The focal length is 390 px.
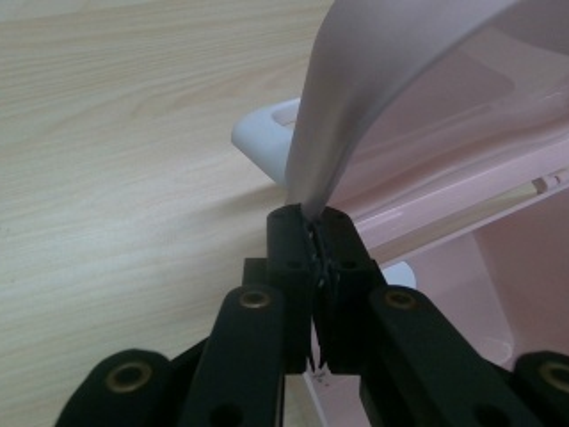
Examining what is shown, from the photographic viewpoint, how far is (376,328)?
0.072m

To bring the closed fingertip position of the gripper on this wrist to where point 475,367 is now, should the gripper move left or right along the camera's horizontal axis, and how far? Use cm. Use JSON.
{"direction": "right", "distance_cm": 2.3}

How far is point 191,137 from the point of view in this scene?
0.317 metres

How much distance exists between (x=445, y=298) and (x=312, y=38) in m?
0.264

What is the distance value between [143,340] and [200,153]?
15.5 centimetres

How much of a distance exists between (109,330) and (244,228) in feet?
0.426

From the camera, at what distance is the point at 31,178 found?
0.933 ft

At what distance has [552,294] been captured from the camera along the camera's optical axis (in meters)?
0.309

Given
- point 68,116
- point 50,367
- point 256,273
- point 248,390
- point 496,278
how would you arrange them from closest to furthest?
point 248,390
point 256,273
point 50,367
point 68,116
point 496,278

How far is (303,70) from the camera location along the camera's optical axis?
34.7cm

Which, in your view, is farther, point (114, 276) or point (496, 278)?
point (496, 278)

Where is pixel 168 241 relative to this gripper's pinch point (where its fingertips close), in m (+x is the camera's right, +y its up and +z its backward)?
(-0.098, -0.014, -0.191)

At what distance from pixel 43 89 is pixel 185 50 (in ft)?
0.383

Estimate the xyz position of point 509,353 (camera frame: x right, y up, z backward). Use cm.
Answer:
(20.6, -12.8, -36.1)

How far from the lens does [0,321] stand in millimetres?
270

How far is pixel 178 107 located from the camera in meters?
0.317

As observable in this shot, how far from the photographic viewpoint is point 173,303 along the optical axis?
30.1 centimetres

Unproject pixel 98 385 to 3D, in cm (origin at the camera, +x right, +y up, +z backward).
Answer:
(-2.7, -2.5, -5.5)

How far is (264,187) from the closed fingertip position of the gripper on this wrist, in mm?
217

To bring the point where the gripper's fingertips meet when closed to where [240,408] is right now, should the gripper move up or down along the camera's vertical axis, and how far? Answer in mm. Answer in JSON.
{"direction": "down", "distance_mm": 18}

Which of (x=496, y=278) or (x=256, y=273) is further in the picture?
(x=496, y=278)

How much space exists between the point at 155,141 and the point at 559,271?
32.9 cm

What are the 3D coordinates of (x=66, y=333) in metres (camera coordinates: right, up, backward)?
(-0.163, -0.090, -0.280)

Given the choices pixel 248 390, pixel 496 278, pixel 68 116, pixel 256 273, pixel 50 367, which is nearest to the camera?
pixel 248 390

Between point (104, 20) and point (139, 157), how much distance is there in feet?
0.388

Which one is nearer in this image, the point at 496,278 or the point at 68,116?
the point at 68,116

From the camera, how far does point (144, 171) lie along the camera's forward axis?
30.6 centimetres
